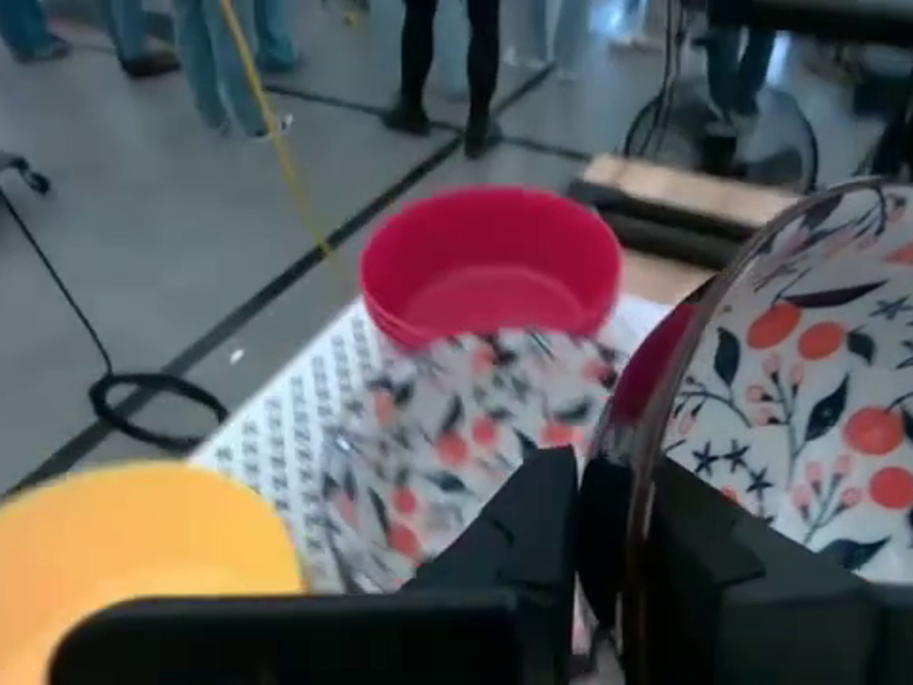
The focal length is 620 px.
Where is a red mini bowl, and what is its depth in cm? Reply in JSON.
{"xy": [491, 259], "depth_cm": 33.6}
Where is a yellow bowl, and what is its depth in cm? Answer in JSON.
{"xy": [149, 529], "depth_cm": 20.4}
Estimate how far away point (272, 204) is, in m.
2.222
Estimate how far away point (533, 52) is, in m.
3.126
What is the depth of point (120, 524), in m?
0.200
